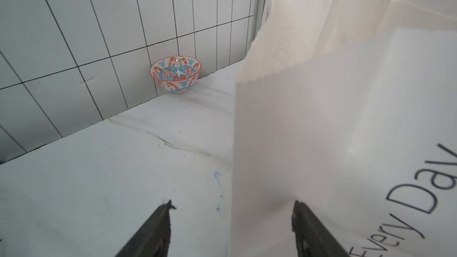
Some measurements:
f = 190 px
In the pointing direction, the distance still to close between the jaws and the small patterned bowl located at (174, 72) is 392 mm.
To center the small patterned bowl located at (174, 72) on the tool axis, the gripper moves 142 mm to the left and 56 mm down.
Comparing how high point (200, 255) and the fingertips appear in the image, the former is lower.
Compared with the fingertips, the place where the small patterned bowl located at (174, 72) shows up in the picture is higher.
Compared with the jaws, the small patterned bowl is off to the left.
